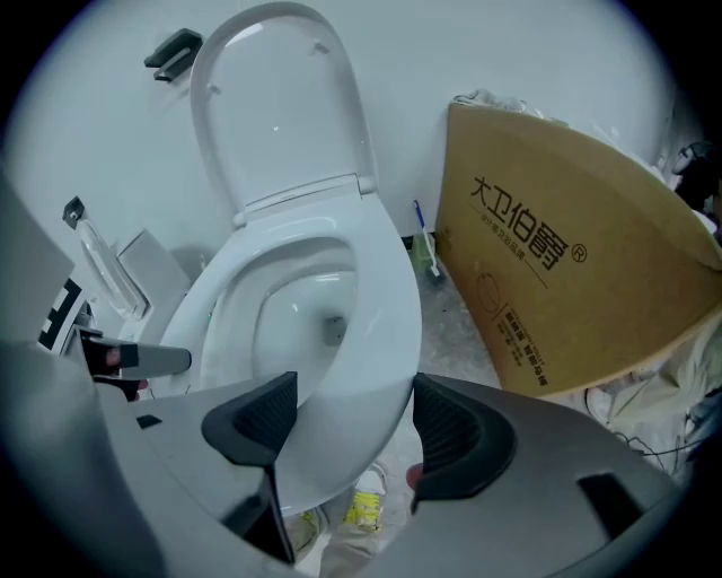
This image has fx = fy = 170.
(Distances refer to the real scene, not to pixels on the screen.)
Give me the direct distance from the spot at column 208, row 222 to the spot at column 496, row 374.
129.0 centimetres
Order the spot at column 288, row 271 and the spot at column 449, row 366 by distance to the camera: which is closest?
the spot at column 288, row 271
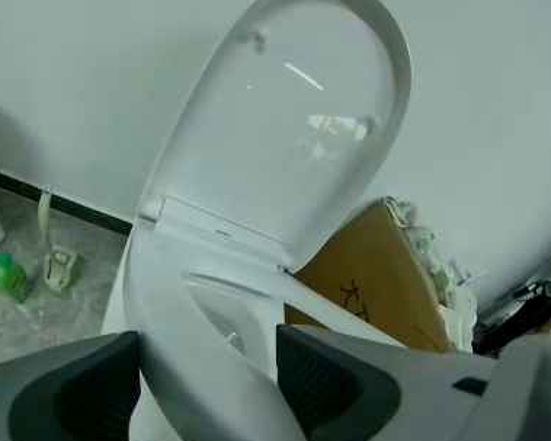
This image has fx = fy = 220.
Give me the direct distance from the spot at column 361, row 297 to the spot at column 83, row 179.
99.6 centimetres
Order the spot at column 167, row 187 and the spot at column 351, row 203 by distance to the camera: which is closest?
the spot at column 167, row 187
